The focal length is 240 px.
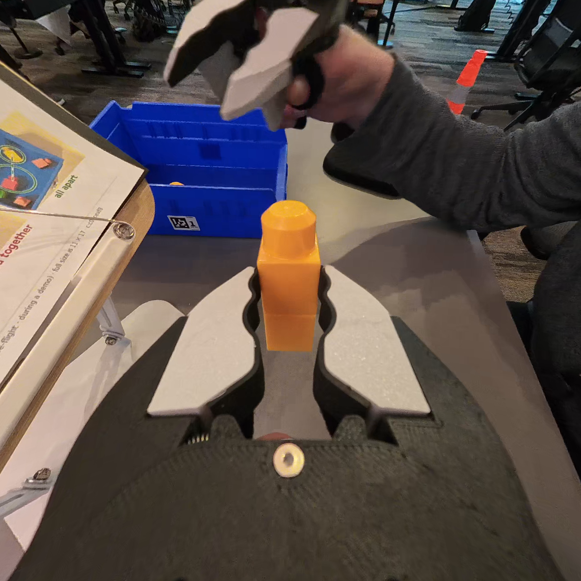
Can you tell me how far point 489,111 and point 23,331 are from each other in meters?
3.416

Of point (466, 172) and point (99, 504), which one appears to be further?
point (466, 172)

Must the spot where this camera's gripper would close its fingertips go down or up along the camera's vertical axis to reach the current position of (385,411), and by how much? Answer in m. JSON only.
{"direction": "down", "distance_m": 0.041}

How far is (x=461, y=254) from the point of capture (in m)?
0.396

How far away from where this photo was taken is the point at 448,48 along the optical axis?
3148 millimetres

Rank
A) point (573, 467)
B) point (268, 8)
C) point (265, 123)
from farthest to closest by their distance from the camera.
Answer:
1. point (265, 123)
2. point (573, 467)
3. point (268, 8)

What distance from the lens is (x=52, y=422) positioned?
25.1cm

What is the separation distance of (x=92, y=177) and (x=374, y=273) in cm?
33.7

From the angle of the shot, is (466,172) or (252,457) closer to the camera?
(252,457)

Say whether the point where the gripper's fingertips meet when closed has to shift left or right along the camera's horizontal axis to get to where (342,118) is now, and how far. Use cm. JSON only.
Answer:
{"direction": "right", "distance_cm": 5.8}

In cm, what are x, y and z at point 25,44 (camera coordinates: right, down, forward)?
(-282.1, -261.8, 259.6)

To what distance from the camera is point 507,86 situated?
8.514 ft

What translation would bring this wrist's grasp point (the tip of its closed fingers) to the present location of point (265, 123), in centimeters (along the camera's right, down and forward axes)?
(-4.4, -27.8, 28.0)

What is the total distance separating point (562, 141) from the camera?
0.273 meters

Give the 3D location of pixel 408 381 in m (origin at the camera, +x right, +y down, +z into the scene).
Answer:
(0.033, 0.026, 0.069)

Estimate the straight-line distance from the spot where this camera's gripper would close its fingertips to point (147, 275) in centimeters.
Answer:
29.5

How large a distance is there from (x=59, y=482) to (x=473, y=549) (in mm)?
76

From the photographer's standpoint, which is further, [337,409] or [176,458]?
[337,409]

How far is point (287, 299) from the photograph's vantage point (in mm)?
134

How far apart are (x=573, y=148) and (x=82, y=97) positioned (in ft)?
10.382

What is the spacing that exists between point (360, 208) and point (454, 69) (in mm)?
3782

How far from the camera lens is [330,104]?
9.83 inches

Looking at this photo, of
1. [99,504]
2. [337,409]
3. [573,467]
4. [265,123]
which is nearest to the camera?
[99,504]

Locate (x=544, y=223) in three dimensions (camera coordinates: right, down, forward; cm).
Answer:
(34.9, -9.2, 33.5)

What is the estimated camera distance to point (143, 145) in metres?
0.454

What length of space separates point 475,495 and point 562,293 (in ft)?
1.302

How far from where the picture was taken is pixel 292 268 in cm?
11.9
